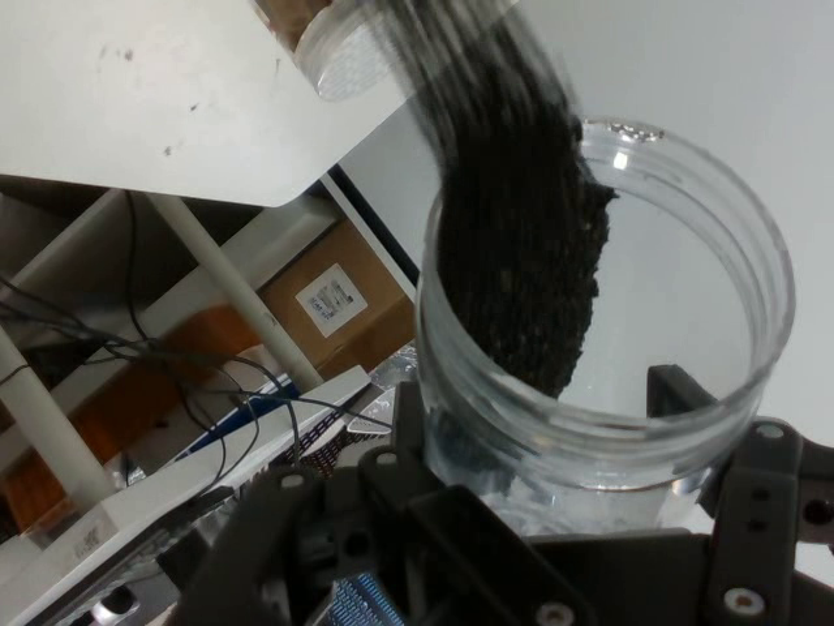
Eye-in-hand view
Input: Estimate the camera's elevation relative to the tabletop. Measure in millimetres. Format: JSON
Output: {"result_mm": 271}
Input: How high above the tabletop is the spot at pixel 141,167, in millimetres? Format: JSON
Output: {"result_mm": 0}
